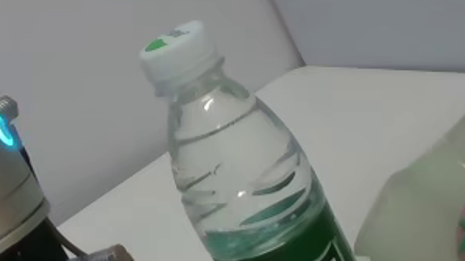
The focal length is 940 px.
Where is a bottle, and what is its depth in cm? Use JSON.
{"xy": [269, 219], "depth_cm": 40.5}
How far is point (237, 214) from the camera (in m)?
0.41
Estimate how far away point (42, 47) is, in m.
0.82
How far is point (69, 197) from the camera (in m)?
0.86
